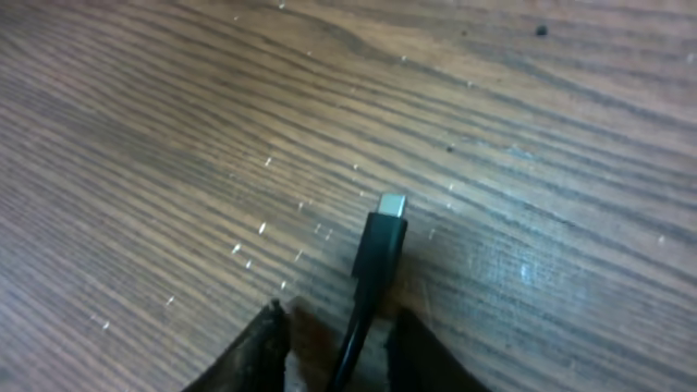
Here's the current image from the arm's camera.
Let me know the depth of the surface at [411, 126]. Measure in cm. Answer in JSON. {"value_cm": 11.6}
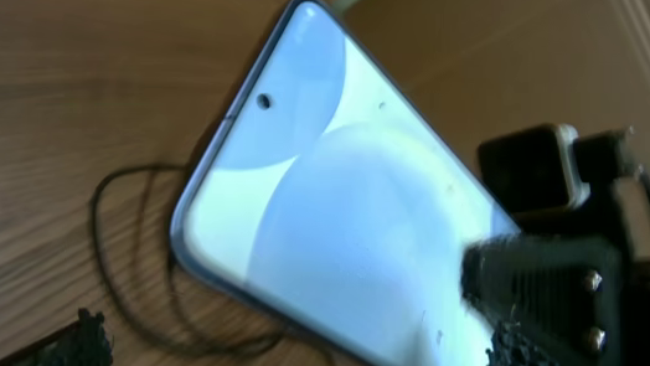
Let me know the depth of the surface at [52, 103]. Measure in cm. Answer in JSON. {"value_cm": 30.0}
